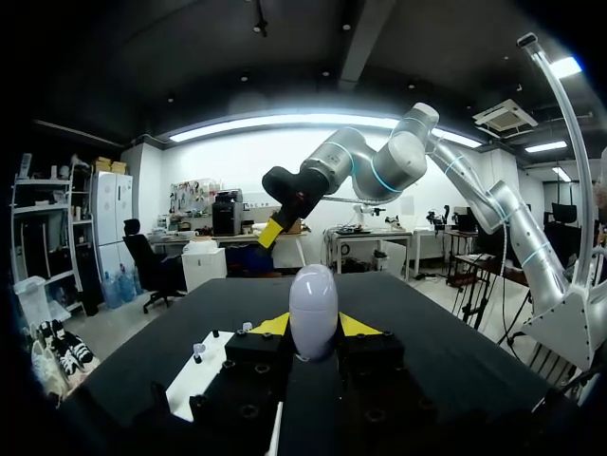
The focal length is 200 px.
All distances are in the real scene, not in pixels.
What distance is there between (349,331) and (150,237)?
11.543 feet

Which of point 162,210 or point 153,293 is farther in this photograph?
point 162,210

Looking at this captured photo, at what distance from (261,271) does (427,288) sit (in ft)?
7.720

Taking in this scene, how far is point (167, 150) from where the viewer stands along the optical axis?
2.856 meters

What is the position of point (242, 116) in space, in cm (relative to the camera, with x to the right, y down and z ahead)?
(-111.8, -182.7, 242.4)

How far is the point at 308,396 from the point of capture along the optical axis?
0.640ft

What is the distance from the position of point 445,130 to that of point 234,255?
4.160 m

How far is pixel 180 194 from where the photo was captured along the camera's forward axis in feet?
9.589

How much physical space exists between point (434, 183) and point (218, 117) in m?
3.809

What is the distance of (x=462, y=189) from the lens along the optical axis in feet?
1.662

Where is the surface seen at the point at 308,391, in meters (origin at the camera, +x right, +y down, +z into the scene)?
(-0.011, 0.197, 0.204)

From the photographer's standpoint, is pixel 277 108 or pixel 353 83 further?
pixel 277 108

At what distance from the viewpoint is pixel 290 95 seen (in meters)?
2.439

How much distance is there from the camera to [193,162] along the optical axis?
2.907 metres

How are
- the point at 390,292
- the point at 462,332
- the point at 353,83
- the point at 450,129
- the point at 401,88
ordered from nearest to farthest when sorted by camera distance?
1. the point at 462,332
2. the point at 390,292
3. the point at 353,83
4. the point at 401,88
5. the point at 450,129

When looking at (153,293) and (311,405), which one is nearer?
(311,405)

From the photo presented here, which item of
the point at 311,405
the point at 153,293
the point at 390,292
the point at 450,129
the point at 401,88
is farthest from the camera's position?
the point at 450,129

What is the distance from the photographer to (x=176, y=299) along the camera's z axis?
2015 mm

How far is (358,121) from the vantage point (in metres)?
2.708

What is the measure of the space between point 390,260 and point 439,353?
279.7 centimetres

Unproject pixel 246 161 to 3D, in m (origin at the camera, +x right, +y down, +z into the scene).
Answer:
(-1.166, -1.277, 2.953)

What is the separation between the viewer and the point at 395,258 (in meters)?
2.761

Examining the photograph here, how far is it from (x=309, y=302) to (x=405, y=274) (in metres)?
2.827
